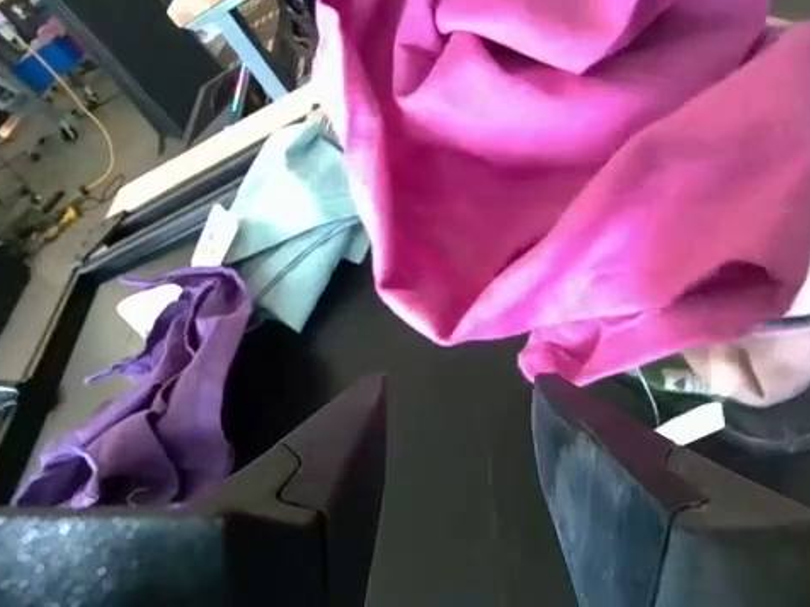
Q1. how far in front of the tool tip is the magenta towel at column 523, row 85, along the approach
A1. 8.7 cm.

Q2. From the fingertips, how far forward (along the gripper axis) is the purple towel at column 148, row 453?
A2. 14.4 cm.

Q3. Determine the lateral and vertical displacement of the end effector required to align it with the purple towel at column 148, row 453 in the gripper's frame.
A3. Left by 14.9 cm and down by 11.3 cm.

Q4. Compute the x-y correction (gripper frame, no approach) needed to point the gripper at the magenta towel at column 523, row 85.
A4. Right by 2.3 cm and up by 6.1 cm.

